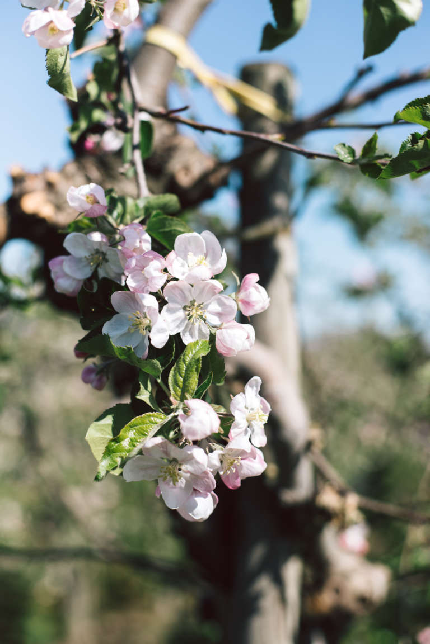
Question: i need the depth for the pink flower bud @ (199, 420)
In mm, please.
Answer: 277 mm.

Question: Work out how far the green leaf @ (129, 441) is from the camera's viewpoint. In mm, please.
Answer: 279 mm.

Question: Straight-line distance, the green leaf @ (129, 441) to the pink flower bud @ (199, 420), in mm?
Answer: 33 mm.

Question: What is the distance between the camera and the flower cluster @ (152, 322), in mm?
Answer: 294 mm.

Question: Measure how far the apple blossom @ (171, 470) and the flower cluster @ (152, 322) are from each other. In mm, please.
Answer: 71 mm.

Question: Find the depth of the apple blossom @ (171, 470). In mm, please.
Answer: 292 mm.

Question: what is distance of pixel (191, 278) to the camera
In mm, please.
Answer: 296 mm.

